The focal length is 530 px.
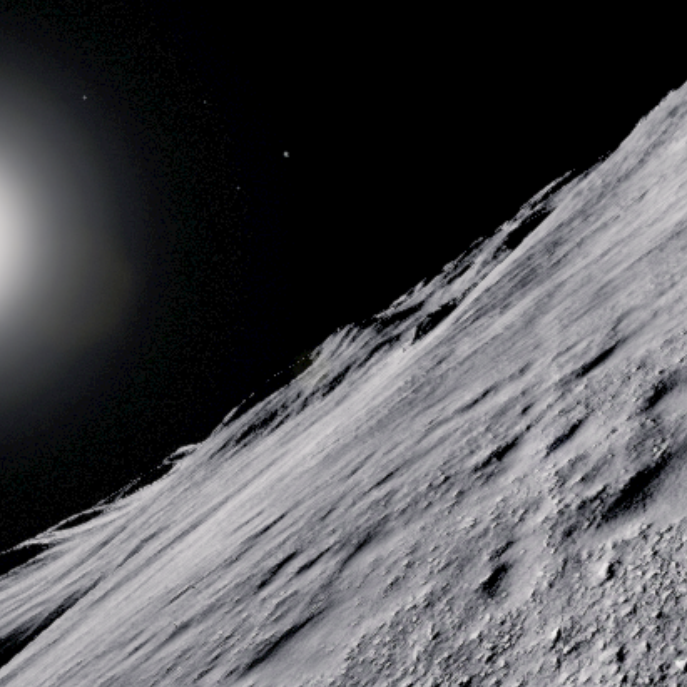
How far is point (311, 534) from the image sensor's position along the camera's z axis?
903 centimetres

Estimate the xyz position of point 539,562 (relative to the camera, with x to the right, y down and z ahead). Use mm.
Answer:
(1549, 1732, 3894)

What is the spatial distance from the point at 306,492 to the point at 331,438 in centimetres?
765

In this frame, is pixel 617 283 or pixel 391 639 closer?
pixel 391 639

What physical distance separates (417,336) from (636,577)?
247 ft

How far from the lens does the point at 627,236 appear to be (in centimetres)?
1786

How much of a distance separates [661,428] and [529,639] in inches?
96.0

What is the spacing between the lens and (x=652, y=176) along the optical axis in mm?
31307

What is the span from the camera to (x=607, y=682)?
8.07 feet

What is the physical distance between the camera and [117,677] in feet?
27.6

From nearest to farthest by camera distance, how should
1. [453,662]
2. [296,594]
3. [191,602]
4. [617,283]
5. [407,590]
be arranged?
[453,662]
[407,590]
[296,594]
[191,602]
[617,283]

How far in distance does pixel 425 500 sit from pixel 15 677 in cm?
4726

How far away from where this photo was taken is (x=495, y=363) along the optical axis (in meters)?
12.8

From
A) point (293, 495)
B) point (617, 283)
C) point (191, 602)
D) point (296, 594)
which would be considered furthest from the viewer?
point (293, 495)

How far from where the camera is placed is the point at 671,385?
17.0 feet

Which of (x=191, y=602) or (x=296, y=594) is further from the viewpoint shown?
(x=191, y=602)

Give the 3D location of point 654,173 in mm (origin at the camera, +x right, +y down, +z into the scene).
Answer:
(19424, -10506, 32320)

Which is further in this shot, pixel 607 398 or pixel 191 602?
pixel 191 602

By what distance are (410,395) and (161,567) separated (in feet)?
103

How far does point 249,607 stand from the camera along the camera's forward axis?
24.6 feet

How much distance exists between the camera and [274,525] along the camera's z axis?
11.7 metres

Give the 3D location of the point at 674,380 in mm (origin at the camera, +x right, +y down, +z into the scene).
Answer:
(3501, 387, 5225)

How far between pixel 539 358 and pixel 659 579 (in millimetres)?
7848
